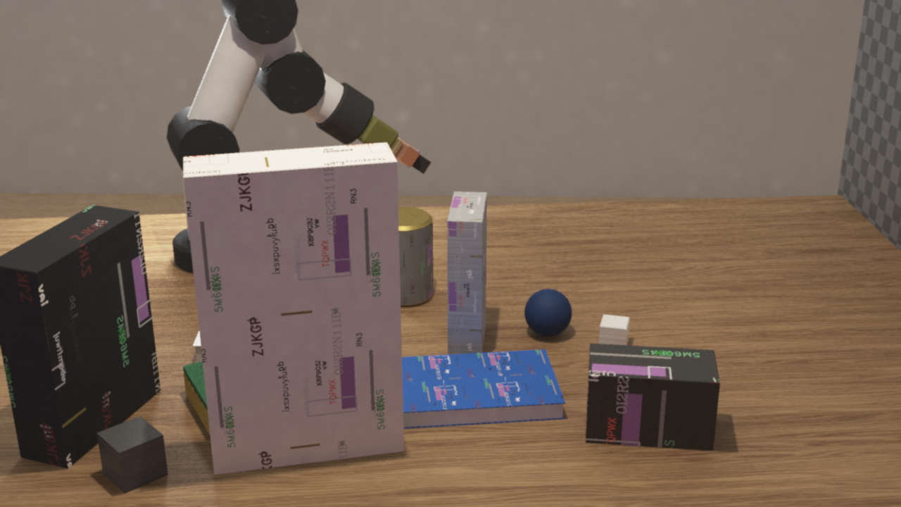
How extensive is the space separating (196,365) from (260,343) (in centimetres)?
20.1

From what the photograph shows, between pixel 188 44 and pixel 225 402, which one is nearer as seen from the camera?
pixel 225 402

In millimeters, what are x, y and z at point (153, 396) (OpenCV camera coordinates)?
(-323, 156, 1250)

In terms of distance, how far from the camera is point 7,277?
1.054 metres

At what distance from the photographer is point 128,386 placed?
1201mm

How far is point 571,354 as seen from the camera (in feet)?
4.375

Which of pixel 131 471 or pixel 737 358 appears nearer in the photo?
pixel 131 471

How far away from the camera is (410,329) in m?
1.393

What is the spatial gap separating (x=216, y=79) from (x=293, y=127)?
9.531 ft

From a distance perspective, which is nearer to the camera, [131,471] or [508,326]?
[131,471]

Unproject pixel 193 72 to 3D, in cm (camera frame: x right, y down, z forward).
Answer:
(-95.8, -67.5, 427.6)

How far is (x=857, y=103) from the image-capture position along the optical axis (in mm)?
1731

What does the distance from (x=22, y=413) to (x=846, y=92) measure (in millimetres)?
3714

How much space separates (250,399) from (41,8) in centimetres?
352.4

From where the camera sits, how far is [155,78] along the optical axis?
4.290m

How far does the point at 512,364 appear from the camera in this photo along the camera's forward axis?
1.272 meters

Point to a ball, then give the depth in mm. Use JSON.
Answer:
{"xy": [547, 313], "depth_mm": 1341}

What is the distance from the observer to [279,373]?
1.085 metres
